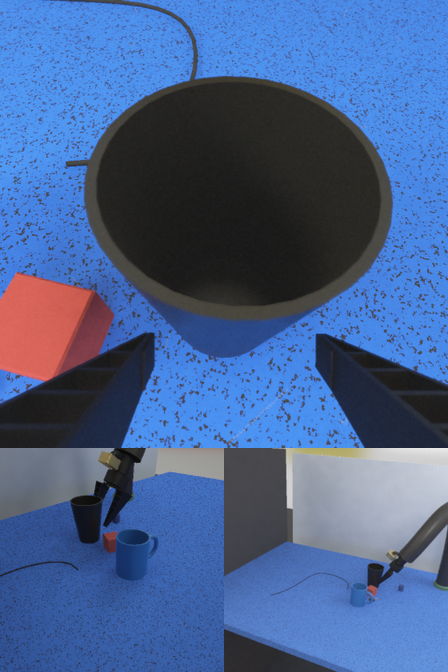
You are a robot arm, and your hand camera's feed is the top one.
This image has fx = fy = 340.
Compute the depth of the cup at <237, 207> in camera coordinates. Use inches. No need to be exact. 6 in, roughly.
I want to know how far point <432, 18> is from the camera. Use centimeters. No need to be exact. The camera is 35 cm from point <432, 18>.
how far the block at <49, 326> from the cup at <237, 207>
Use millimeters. About 93 mm, straight-line.
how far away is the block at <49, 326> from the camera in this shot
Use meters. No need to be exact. Somewhere near 0.14 m.
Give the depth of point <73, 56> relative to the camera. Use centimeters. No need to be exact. 29 cm, roughly.
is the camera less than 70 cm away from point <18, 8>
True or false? True.
